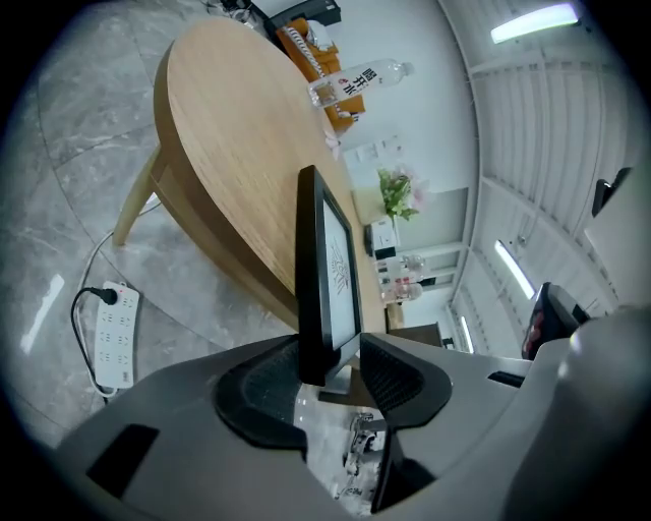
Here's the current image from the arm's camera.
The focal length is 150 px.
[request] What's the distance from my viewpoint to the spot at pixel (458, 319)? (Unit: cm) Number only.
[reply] 419.7
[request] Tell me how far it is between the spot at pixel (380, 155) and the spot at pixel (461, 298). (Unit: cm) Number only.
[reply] 480.2
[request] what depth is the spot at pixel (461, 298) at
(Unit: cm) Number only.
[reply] 391.9
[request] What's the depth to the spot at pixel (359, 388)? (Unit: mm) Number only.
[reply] 774
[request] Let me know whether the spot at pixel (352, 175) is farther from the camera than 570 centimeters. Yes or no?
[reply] no
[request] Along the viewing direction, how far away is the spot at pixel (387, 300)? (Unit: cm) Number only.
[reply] 69.4
